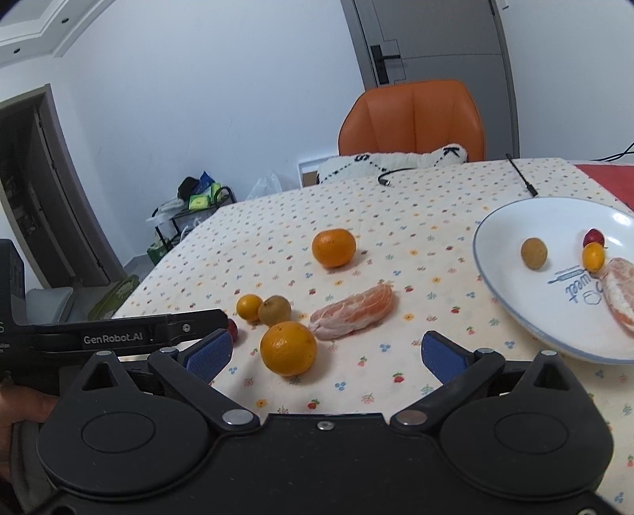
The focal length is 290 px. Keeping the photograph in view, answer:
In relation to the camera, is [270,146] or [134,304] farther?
[270,146]

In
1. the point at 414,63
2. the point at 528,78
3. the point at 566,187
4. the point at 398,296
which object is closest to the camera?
the point at 398,296

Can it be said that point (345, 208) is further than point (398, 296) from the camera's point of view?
Yes

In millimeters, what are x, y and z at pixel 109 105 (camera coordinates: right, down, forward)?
(-1703, -1223, 1608)

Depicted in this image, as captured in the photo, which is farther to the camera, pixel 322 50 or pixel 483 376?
pixel 322 50

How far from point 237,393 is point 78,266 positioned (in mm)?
3259

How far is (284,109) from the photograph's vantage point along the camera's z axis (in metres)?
1.58

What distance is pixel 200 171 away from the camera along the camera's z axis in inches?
73.49

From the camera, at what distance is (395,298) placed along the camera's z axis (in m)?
0.24

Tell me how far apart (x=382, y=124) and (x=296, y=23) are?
40.90 inches

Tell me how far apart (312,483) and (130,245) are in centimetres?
297.0

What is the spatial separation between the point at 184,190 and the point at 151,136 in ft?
1.77

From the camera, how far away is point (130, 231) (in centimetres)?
226.3

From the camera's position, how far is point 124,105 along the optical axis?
1.61 m

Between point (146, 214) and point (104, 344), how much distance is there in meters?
2.48

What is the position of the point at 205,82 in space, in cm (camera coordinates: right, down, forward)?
(-76.0, -113.2, 150.8)

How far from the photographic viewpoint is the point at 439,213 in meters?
0.34

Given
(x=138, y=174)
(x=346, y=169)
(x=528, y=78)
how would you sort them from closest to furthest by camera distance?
(x=346, y=169), (x=528, y=78), (x=138, y=174)

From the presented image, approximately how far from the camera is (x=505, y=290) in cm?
19.0

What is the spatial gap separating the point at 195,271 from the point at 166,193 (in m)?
2.00

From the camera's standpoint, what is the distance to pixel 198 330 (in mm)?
171

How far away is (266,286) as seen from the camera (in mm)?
302

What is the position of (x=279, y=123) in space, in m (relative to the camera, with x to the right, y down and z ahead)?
(-0.277, -0.831, 1.628)
